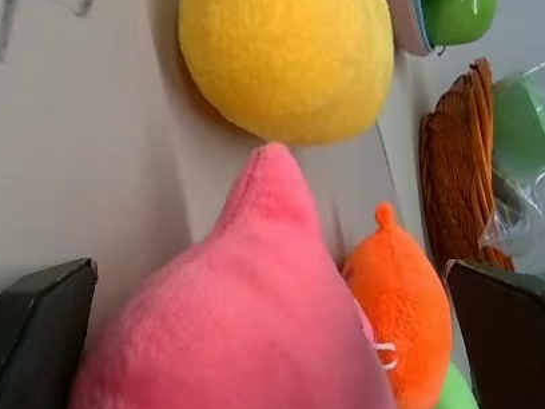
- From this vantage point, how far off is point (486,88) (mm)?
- 457 millimeters
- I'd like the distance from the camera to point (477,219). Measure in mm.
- 434 millimeters
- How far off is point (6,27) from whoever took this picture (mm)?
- 94 millimeters
